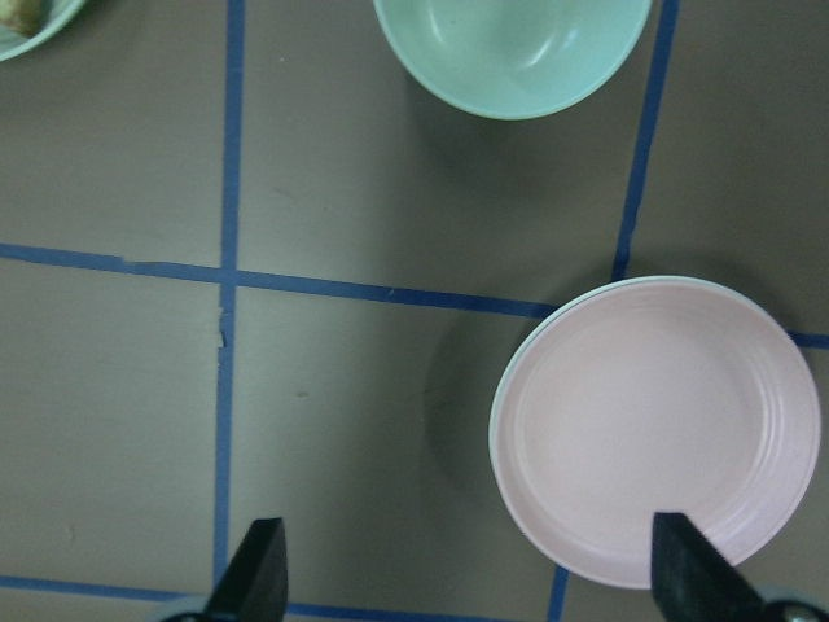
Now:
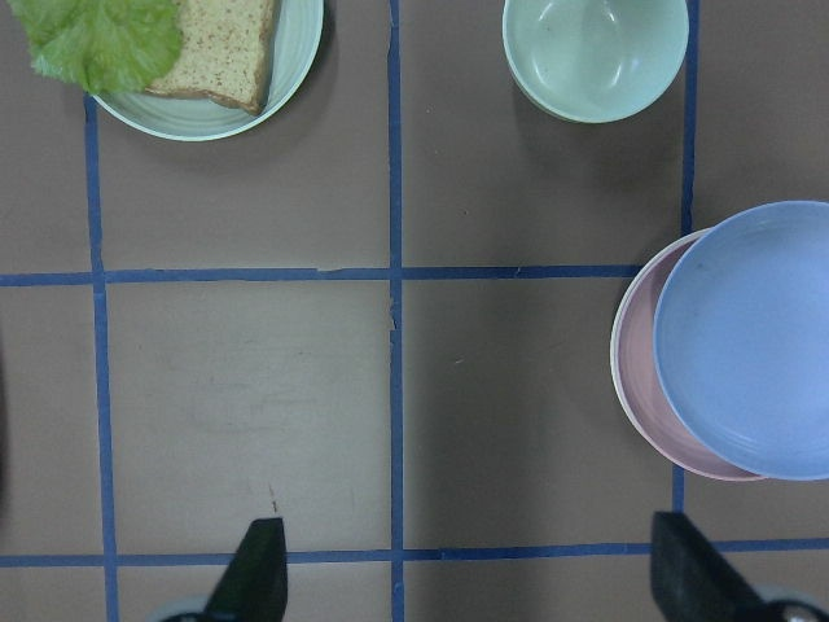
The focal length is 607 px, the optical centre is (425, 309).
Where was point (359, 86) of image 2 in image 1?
[186, 9]
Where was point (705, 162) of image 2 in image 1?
[659, 181]
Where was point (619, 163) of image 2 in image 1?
[543, 168]
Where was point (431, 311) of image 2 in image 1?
[273, 330]
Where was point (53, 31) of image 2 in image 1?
out of view
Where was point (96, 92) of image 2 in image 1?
out of view
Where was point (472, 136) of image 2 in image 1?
[344, 104]
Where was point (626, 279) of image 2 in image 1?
[532, 320]
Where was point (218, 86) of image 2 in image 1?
out of view
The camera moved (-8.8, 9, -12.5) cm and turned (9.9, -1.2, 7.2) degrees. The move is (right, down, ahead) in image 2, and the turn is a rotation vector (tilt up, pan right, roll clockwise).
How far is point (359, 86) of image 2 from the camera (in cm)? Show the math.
Match in image 1: (186, 9)
Lens distortion: small
Without the rotation = (186, 9) rotated by (-9.9, 1.2, -7.2) degrees = (188, 160)
Parallax in x = 188 - 359 = -171 px
Pixels from centre = 188 - 425 = -237 px
Depth = (focal length · move right - pixels from centre · move ahead) / parallax = (607 · (-8.8) - (-237) · (-12.5)) / (-171) = (-5341.6 - 2962.5) / (-171) = -8304.1 / (-171) = 48.6 cm
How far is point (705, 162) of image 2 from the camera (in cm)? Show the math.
Match in image 1: (659, 181)
Lens distortion: small
Without the rotation = (659, 181) rotated by (-9.9, 1.2, -7.2) degrees = (657, 258)
Parallax in y = 258 - 162 = 96 px
Pixels from centre = 258 - 309 = -51 px
Depth = (focal length · move down - pixels from centre · move ahead) / parallax = (607 · 9 - (-51) · (-12.5)) / 96 = (5463 - 637.5) / 96 = 4825.5 / 96 = 50.3 cm
